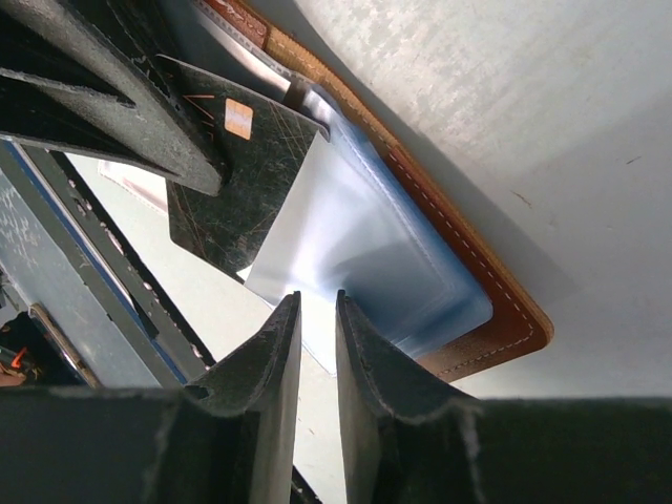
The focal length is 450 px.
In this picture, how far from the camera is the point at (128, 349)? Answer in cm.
Roughly 39.3 cm.
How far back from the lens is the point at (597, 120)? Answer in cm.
Roughly 8.4 cm.
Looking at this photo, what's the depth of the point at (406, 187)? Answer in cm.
Roughly 11.4 cm.
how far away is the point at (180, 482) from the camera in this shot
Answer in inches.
Roughly 1.3 in.
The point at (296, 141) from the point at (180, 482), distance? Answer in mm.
Roughly 102 mm.
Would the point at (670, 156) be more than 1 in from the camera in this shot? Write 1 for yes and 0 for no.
1
